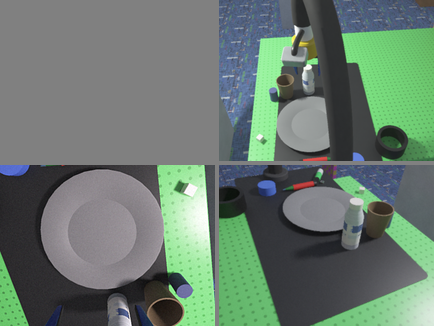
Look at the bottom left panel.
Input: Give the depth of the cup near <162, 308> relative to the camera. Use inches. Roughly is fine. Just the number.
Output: 15
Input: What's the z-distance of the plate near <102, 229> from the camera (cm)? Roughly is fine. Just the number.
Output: 37
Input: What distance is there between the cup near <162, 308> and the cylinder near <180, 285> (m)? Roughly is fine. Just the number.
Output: 0.07
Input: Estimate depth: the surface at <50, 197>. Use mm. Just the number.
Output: 337
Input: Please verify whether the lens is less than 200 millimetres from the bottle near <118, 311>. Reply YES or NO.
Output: NO.
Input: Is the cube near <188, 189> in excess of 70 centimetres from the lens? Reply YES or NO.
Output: NO.
